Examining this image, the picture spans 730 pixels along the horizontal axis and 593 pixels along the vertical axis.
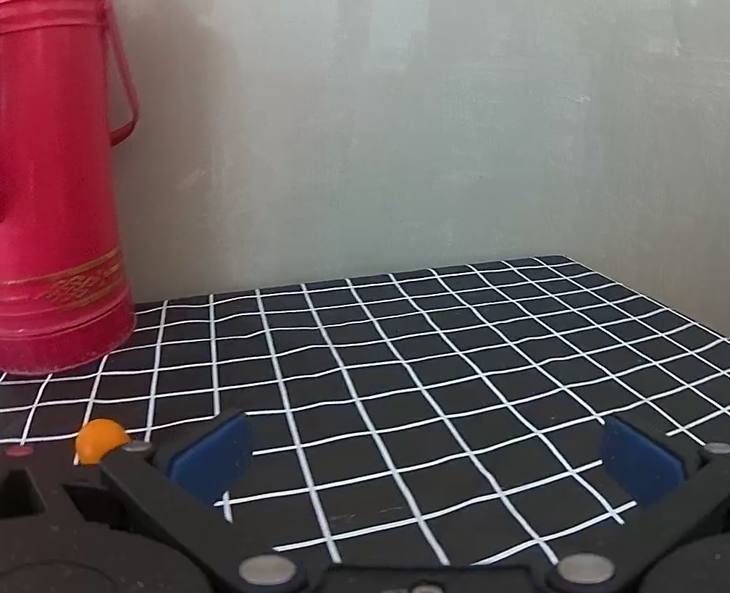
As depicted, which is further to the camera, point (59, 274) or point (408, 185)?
point (408, 185)

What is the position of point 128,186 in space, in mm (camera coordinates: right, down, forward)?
(-228, -103, 473)

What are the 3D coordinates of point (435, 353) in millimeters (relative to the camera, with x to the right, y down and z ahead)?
(52, 43, 400)

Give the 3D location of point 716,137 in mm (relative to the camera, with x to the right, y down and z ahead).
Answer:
(520, -240, 657)

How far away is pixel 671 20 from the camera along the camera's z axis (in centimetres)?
57.3

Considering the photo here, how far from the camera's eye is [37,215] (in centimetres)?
33.3

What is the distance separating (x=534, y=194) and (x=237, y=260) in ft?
1.122

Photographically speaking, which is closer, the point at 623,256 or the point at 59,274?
the point at 59,274

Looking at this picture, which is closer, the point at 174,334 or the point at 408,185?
the point at 174,334

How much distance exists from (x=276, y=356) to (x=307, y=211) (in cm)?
18.6

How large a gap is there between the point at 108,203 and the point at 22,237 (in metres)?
0.080

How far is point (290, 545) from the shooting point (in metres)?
0.227

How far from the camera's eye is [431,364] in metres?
0.384

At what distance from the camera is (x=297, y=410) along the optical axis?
33.4 cm

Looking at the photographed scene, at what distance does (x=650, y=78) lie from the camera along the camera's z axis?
592mm

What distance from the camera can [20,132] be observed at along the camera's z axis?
30.5 centimetres

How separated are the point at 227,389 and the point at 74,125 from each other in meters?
0.220

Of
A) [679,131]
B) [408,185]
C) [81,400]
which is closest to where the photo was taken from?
[81,400]

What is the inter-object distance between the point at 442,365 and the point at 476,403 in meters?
0.054

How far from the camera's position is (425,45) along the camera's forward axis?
0.508 m

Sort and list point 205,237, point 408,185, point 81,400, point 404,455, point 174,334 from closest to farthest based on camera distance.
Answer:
point 404,455 → point 81,400 → point 174,334 → point 205,237 → point 408,185

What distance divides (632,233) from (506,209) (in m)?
0.211

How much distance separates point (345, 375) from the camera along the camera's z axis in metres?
0.372
